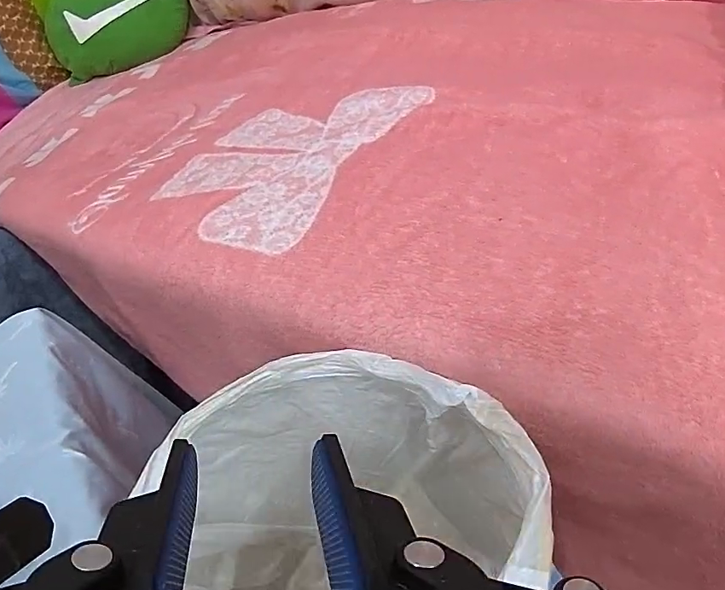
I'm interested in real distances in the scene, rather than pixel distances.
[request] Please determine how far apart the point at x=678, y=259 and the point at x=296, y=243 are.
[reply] Around 26.8 cm.
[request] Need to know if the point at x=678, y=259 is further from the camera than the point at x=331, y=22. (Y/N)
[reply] N
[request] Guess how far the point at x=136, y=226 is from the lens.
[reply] 47.2 cm or so.
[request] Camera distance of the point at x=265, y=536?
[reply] 38.4 cm or so.
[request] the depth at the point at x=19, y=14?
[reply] Estimated at 93.1 cm.
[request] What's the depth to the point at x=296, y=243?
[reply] Close to 38.8 cm.
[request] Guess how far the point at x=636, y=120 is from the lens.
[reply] I'd say 39.2 cm.
